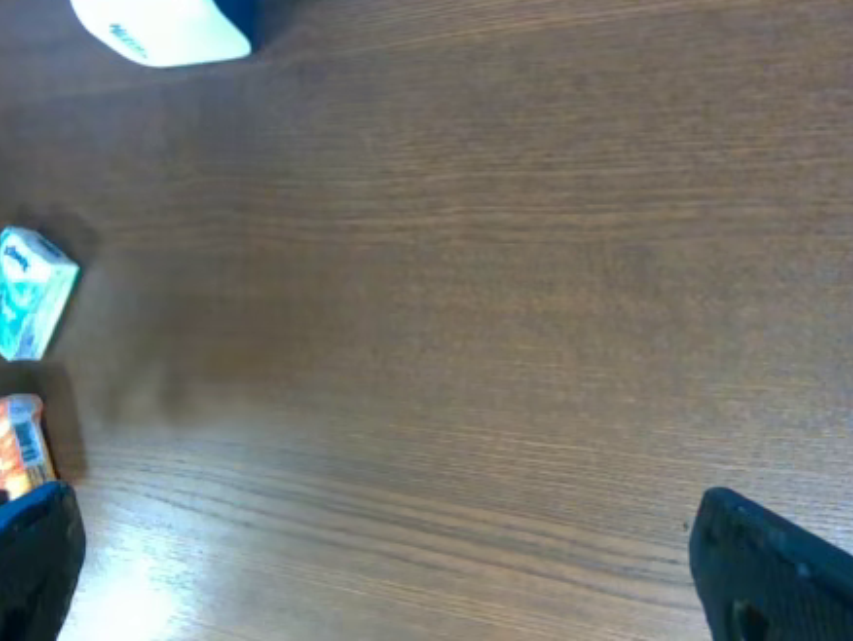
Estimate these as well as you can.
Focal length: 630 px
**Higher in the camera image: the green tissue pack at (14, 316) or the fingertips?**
the green tissue pack at (14, 316)

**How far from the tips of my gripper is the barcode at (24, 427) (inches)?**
15.9 in

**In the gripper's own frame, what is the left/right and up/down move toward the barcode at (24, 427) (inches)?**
left 9.5 in, down 7.3 in

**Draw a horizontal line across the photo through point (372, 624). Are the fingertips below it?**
no

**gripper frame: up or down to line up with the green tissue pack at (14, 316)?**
down

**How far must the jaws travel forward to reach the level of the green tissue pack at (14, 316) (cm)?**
28.9 cm

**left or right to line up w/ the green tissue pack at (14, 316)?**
left

